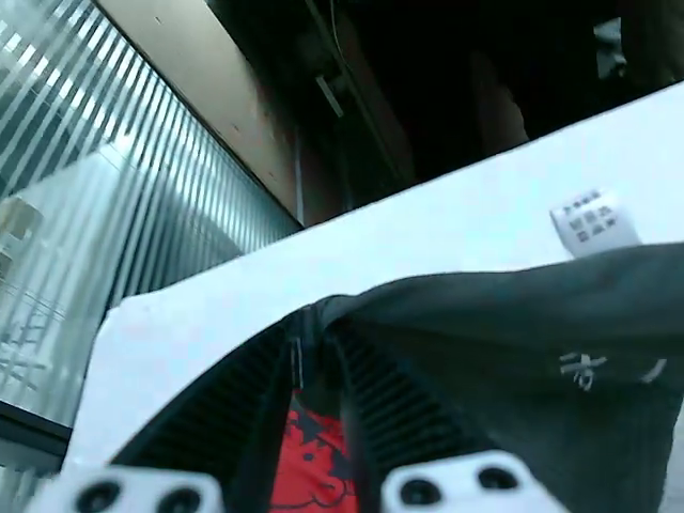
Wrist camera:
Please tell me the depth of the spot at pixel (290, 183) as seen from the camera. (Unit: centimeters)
160.6 centimeters
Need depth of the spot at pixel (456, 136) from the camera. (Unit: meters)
1.277 meters
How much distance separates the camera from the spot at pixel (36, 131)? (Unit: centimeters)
79.9 centimeters
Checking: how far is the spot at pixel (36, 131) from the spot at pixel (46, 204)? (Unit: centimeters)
13.4 centimeters
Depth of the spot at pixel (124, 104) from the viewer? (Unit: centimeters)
103.4 centimeters
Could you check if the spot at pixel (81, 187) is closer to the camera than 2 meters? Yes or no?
Yes
